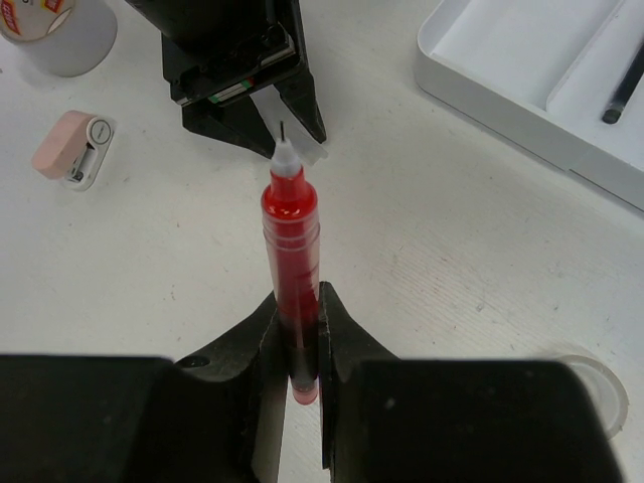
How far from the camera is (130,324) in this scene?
1.010 feet

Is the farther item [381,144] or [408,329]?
[381,144]

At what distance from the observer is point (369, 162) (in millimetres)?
297

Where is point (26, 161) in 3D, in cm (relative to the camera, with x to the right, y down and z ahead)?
(-27.3, -7.9, 36.0)

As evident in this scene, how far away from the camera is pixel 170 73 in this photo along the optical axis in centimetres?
23.0

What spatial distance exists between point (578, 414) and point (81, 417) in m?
0.040

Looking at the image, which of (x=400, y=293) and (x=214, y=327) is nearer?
(x=400, y=293)

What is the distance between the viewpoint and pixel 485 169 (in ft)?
0.920

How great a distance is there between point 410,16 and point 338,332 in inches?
12.21

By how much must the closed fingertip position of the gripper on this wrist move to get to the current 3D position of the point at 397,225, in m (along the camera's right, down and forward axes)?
(0.061, -0.032, 0.135)

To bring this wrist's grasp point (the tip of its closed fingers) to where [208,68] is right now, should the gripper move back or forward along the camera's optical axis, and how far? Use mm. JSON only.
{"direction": "forward", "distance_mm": 72}

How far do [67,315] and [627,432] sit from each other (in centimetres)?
40.4

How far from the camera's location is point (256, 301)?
11.52 inches

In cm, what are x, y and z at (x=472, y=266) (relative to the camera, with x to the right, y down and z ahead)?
(10.3, 1.3, 26.9)

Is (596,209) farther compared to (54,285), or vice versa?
(54,285)

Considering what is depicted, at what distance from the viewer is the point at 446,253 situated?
0.274 meters

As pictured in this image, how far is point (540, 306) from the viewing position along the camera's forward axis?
0.256 meters

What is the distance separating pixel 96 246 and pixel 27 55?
0.188 metres

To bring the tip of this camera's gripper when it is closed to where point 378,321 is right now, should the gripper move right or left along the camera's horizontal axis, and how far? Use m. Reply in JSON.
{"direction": "right", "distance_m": 0.045}

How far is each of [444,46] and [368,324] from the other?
0.219 m

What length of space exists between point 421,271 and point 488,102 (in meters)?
0.121

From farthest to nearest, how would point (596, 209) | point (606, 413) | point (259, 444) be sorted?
point (596, 209), point (606, 413), point (259, 444)

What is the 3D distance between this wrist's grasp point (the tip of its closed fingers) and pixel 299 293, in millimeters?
64

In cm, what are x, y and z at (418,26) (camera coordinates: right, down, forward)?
(7.7, -17.6, 31.2)

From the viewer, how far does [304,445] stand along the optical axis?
0.266 meters

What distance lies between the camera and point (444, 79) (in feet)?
0.887

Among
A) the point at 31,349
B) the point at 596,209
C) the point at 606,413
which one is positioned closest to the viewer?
the point at 606,413
